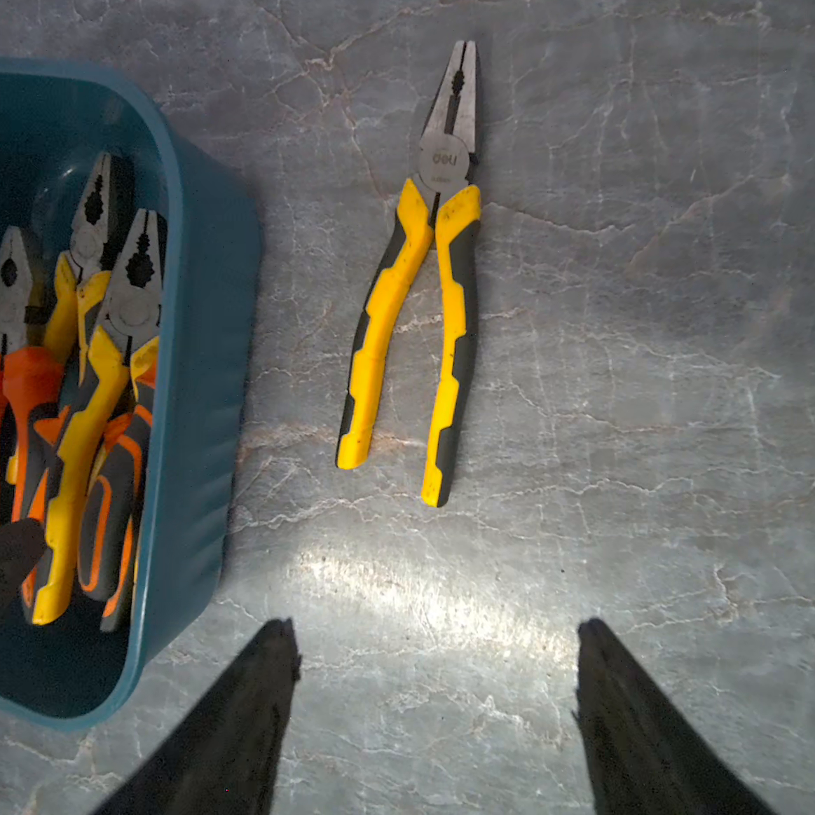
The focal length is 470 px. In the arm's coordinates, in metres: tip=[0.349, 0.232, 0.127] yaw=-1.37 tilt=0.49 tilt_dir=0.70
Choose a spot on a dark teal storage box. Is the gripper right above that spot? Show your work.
Dark teal storage box: at (203, 338)
Going straight down, the gripper lands at: (498, 497)
Offset right in the image ≈ -0.113 m
Offset up in the image ≈ 0.064 m
Image right, in the arm's axes = (cos(yaw), sin(yaw)) = (cos(-1.37), sin(-1.37)) = (0.199, -0.980)
Image up, in the arm's axes = (-sin(yaw), cos(yaw)) = (0.980, 0.199)
Move = offset right * image right + offset up * image up = -0.113 * (0.199, -0.980) + 0.064 * (0.980, 0.199) = (0.040, 0.123) m
Target = tip + move = (0.349, 0.232) + (0.040, 0.123) = (0.389, 0.355) m
Distance to move = sqrt(0.040^2 + 0.123^2) = 0.129 m
Lined up (within 0.02 m)? 0.129 >= 0.02, so no
